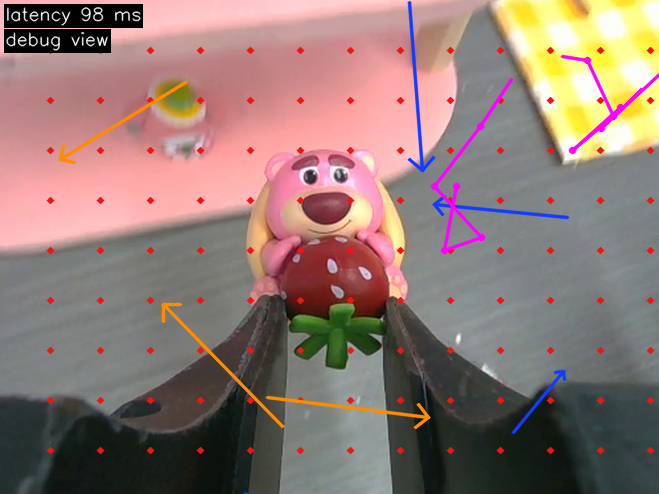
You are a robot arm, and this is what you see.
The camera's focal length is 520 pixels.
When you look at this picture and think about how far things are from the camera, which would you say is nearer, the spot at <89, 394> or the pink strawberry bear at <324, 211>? The pink strawberry bear at <324, 211>
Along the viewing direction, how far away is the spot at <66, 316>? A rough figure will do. Roughly 34 centimeters
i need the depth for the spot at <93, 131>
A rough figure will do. Roughly 35 centimeters
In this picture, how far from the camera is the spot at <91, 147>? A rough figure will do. Roughly 35 centimeters
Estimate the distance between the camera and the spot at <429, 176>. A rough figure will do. Roughly 39 centimeters
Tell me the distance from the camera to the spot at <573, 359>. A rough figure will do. Roughly 35 centimeters
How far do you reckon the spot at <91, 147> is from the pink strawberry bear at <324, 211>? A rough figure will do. Roughly 26 centimeters
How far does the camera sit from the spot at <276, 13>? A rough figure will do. Roughly 19 centimeters
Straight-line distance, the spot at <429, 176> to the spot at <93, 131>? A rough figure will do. Roughly 24 centimeters
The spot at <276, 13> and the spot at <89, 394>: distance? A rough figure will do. Roughly 26 centimeters
